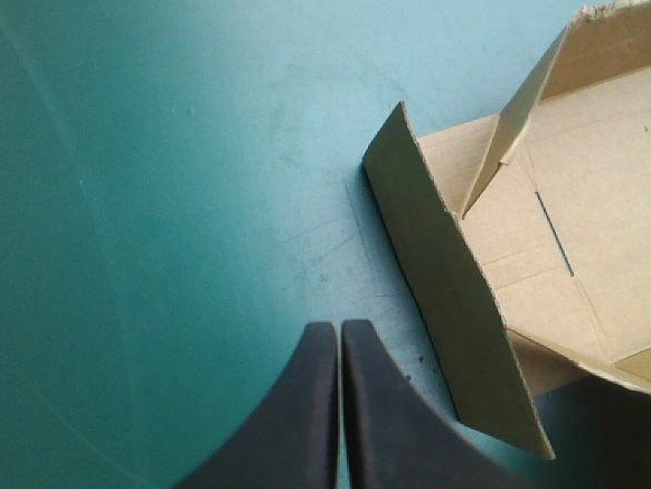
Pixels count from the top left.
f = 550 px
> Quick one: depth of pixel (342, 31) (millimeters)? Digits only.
382
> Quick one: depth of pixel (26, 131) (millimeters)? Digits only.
354
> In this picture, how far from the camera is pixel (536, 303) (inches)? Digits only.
14.3
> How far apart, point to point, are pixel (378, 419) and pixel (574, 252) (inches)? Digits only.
13.0
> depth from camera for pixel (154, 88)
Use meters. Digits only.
0.365
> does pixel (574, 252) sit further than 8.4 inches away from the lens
Yes
